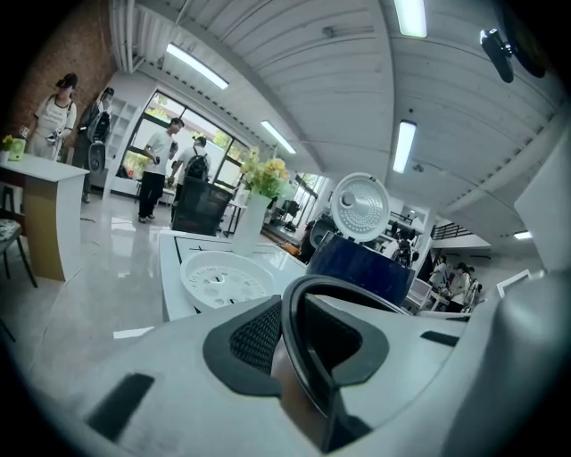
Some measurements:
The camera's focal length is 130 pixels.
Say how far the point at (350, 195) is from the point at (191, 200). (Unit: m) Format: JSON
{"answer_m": 1.32}
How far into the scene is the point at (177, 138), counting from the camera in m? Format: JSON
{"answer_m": 2.45}
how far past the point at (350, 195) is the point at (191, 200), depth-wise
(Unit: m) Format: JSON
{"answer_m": 0.62}
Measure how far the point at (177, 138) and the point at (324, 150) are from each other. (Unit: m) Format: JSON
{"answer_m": 3.78}
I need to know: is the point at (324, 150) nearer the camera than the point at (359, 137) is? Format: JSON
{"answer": false}
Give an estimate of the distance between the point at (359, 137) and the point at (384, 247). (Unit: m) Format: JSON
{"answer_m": 2.38}
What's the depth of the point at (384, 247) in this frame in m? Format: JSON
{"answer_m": 2.67}
